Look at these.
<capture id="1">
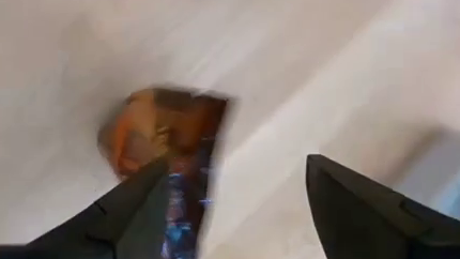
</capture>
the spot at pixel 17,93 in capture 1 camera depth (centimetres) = 20.6
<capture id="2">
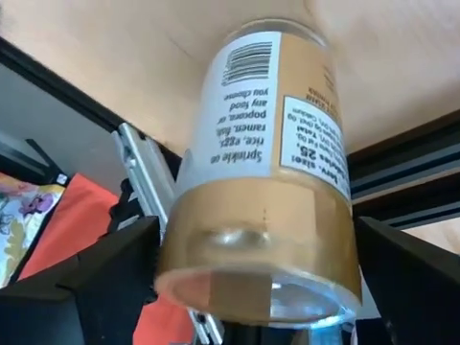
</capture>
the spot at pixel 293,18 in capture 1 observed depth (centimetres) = 25.4
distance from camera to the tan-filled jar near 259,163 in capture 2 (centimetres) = 7.9
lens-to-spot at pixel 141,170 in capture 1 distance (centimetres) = 9.2
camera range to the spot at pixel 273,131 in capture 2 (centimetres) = 8.6
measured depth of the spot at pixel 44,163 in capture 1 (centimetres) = 21.7
